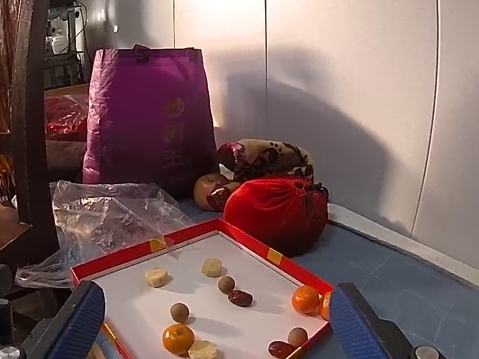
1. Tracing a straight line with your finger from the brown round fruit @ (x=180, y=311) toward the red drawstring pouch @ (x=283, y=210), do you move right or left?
right
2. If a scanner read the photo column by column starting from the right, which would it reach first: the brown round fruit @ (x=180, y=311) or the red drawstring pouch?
the red drawstring pouch
